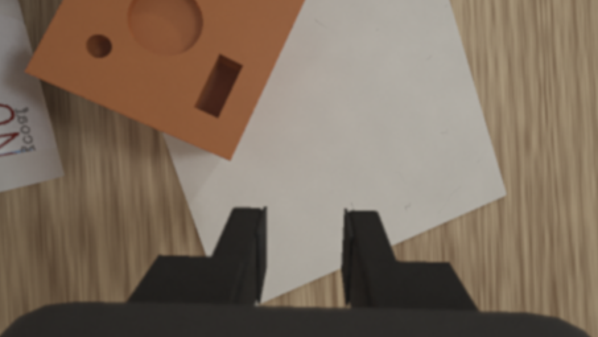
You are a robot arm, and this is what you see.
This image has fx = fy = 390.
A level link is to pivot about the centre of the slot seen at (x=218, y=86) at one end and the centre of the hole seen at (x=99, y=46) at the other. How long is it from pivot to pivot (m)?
0.05
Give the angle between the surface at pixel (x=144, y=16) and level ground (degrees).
0
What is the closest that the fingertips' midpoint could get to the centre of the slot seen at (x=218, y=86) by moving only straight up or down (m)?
0.06
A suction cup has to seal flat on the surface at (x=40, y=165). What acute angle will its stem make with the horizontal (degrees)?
28
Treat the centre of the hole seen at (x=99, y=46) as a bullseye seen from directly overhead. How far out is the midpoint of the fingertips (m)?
0.10
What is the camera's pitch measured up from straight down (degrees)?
13
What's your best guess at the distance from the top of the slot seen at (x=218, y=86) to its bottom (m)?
0.02
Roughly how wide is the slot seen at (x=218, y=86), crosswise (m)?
0.01
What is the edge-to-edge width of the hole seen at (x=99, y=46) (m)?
0.01
